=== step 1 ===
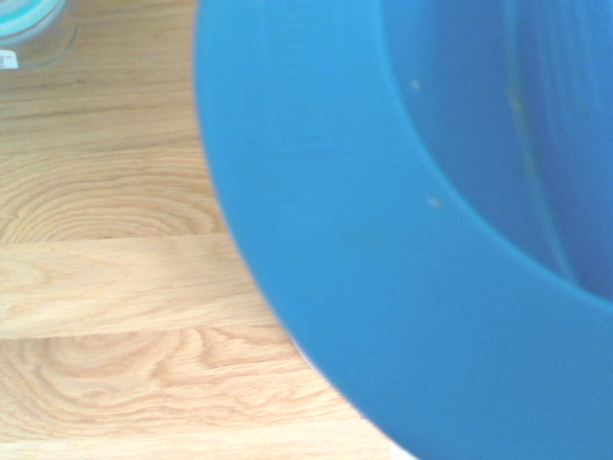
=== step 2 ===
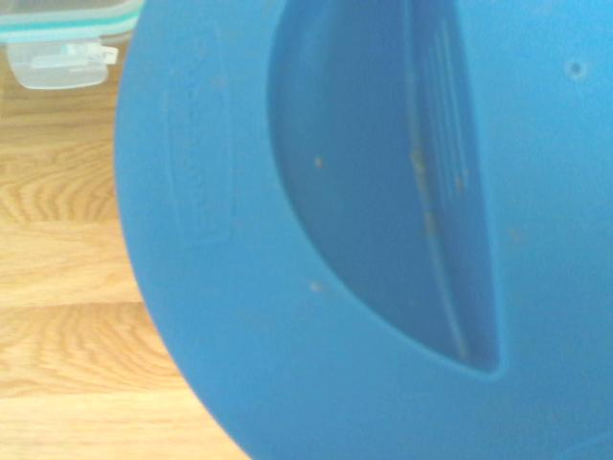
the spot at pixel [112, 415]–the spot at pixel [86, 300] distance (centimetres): 6.8
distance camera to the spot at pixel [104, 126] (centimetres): 36.9
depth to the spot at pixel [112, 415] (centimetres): 33.1
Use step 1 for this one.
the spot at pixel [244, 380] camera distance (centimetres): 31.0
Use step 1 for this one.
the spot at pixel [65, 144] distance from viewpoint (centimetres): 33.1
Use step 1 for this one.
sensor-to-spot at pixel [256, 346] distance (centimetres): 31.4
